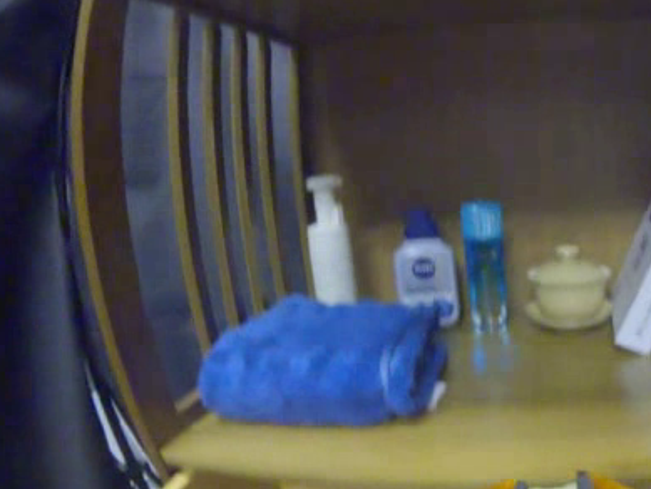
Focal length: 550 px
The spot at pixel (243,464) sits 33.6 cm from the camera.
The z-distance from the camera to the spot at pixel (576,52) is 52.1 cm.
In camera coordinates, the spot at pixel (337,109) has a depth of 63.3 cm.
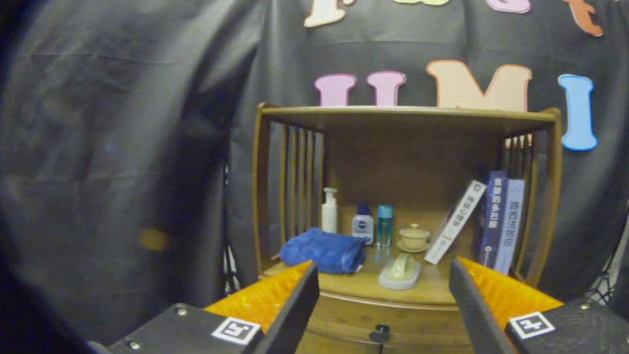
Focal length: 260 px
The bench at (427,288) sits 45.0 cm from the camera.
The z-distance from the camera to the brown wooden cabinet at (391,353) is 40.9 cm.
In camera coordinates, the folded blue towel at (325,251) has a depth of 55.0 cm.
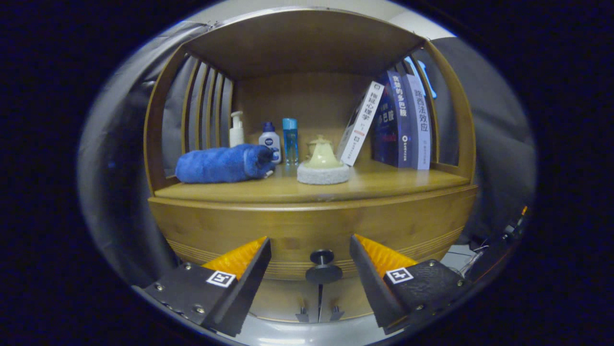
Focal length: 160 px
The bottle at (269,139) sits 41.9 cm from the camera.
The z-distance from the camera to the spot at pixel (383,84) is 29.2 cm.
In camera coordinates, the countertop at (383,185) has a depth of 18.8 cm.
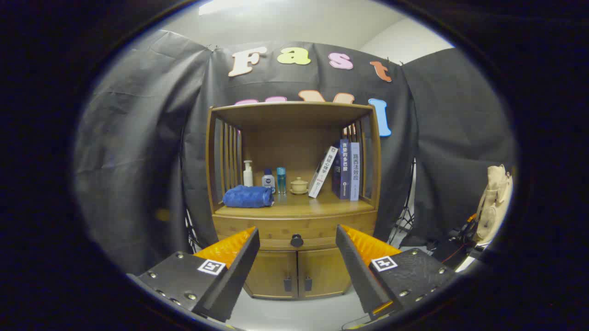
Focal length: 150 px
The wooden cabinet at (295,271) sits 43.9 cm from the camera.
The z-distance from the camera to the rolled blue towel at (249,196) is 48.7 cm.
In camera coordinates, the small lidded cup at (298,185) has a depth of 67.8 cm.
